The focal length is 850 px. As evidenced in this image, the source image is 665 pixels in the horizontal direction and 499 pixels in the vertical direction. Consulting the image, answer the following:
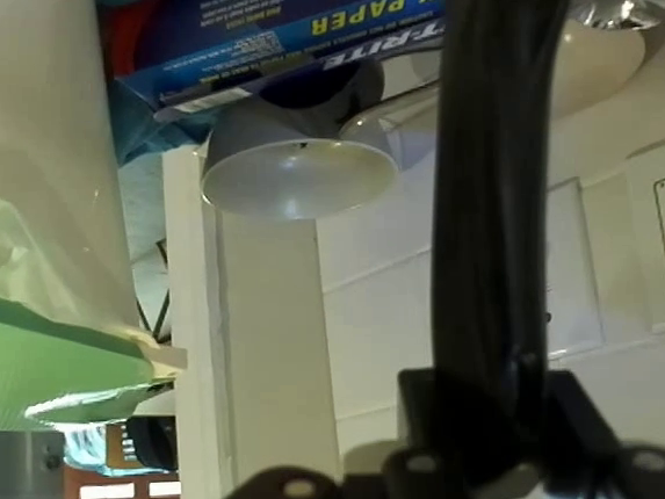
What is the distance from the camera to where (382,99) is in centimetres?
55.4

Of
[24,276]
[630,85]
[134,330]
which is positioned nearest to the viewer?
[24,276]

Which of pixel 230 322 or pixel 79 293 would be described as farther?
pixel 230 322

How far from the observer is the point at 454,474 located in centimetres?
12.1

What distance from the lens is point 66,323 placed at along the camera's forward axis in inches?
13.74

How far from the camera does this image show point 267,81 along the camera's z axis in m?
0.49

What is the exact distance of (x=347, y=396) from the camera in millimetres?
716

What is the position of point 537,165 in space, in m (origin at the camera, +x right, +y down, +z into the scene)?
(0.034, -0.014, 0.141)

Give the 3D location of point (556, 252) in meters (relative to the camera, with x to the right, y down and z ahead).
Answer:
(0.152, 0.003, 0.577)

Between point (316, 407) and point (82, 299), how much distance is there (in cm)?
42.6

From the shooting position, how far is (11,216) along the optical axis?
12.83 inches

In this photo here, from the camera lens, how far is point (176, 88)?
1.643ft

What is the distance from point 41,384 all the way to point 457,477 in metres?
0.31

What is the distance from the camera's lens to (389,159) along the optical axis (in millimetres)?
622

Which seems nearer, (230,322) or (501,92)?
(501,92)

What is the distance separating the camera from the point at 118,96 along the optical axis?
20.69 inches

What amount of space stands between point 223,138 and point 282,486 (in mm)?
492

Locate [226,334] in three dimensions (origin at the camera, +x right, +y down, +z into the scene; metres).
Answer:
(-0.107, 0.087, 0.858)

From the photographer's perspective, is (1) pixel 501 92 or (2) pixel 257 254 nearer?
(1) pixel 501 92

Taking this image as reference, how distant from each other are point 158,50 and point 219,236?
1.371 ft

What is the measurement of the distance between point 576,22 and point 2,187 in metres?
0.34

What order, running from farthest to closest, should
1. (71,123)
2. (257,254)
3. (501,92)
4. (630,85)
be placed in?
1. (257,254)
2. (630,85)
3. (71,123)
4. (501,92)

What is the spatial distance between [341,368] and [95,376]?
356mm
